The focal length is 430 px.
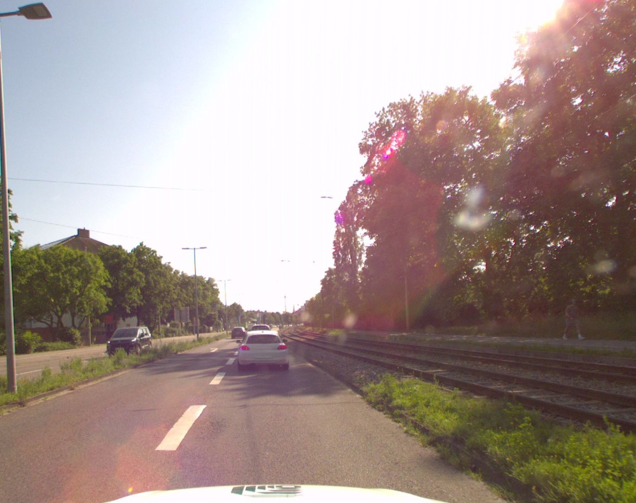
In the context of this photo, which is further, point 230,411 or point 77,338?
point 77,338

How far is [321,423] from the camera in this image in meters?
6.46

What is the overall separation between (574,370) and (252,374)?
889 cm

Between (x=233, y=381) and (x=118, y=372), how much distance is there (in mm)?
4766

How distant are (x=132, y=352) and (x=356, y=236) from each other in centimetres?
5833

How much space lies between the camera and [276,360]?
1353 centimetres

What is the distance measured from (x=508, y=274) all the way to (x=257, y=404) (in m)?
27.8

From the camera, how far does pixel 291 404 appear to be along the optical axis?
25.9ft

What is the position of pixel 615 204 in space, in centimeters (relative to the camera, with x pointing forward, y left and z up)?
(3149, -1880, 266)

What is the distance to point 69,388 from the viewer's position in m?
9.74

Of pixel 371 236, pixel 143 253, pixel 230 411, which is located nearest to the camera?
pixel 230 411

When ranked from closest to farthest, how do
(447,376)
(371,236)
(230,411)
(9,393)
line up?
(230,411), (9,393), (447,376), (371,236)

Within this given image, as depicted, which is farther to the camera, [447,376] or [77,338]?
[77,338]

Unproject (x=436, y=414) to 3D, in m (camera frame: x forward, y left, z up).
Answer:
(6.17, -1.67, -2.32)

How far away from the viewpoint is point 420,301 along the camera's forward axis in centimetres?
4811

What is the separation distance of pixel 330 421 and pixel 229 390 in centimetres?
409

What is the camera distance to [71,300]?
123 ft

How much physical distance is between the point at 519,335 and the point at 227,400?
64.5 ft

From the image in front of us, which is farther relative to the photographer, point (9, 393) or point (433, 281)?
point (433, 281)

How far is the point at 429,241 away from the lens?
3725 centimetres

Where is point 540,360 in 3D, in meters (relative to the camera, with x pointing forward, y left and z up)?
(13.64, -6.60, -3.33)

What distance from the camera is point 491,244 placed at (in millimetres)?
30145

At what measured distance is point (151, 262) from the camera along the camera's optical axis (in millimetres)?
60624
